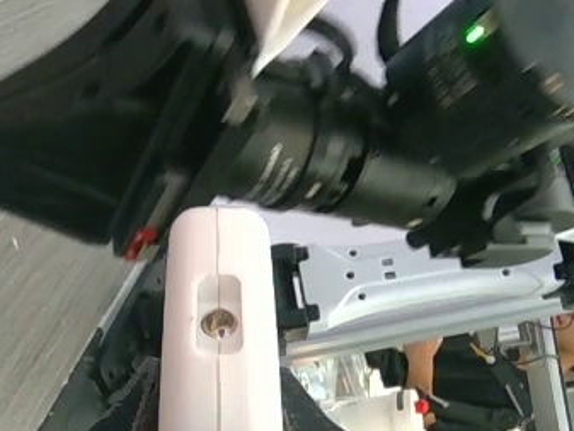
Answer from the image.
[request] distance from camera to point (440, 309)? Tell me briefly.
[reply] Looks like 85.7cm.
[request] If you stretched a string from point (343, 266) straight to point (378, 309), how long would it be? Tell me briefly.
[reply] Close to 4.5cm.
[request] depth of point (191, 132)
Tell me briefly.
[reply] Depth: 21.8cm.
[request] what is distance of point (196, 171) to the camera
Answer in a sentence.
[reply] I'd estimate 22.5cm.
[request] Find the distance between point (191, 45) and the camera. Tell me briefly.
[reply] Looks like 19.3cm.
